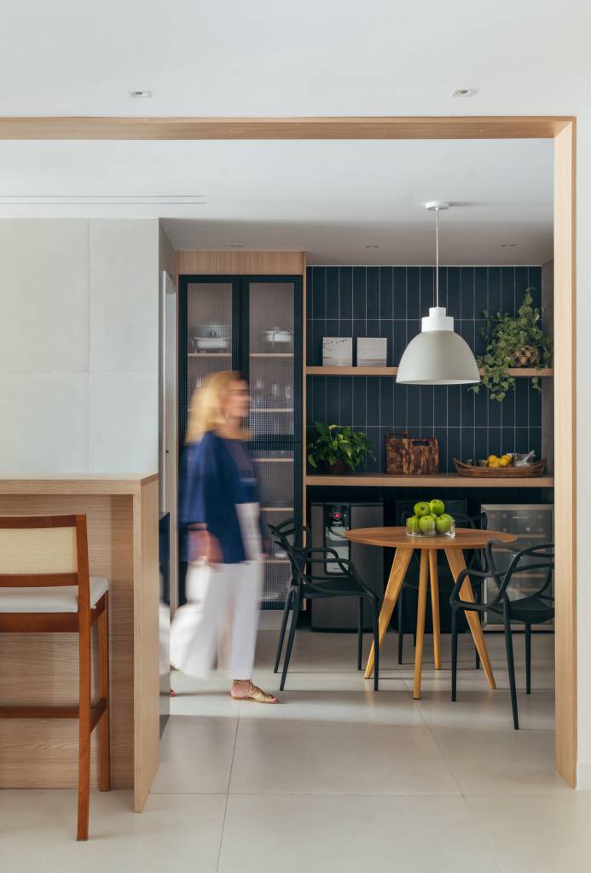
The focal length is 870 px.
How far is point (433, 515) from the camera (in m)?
4.64
